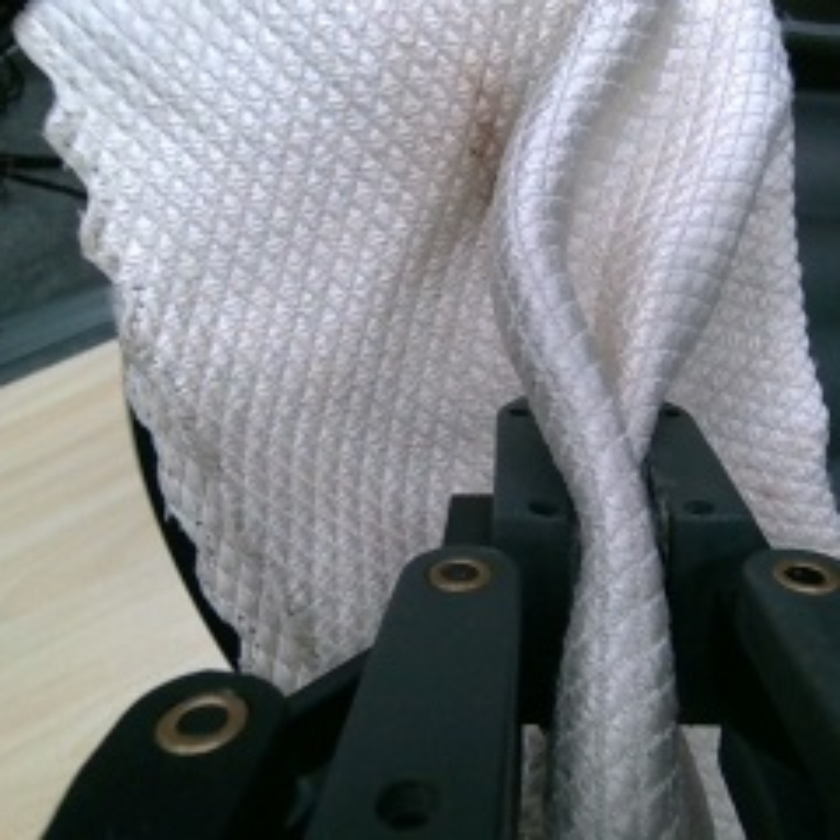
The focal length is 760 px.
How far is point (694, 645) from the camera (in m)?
0.08
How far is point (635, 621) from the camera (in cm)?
8.0
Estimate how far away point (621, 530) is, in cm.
8.5
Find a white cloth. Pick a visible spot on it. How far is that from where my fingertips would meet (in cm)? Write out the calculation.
Where the fingertips would meet: at (584, 470), depth ≈ 11.4 cm
White cloth: at (442, 204), depth ≈ 14.1 cm
Forward = object depth - fingertip depth = 14.1 - 11.4 = 2.7 cm
Right of the fingertips ≈ -2.4 cm
Down from the fingertips ≈ -4.7 cm
Total distance = √(forward² + right² + down²) = √(2.7² + (-2.4)² + (-4.7)²) = 5.9 cm
